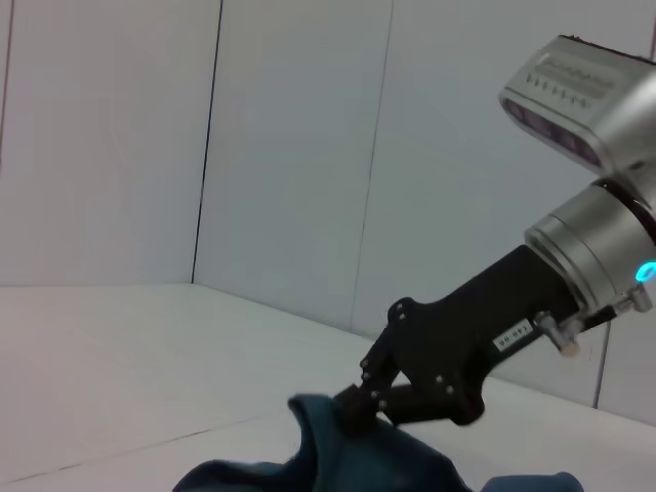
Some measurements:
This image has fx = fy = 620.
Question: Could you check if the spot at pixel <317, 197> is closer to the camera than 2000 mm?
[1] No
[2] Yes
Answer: 2

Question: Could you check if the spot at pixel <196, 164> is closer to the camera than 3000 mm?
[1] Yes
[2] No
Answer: 1

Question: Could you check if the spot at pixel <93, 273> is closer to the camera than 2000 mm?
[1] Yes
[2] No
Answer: 1

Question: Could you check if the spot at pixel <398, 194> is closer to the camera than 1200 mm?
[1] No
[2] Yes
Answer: 2

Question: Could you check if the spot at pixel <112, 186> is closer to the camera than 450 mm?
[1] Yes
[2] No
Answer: 2

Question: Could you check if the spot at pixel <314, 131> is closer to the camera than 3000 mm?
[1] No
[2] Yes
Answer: 2

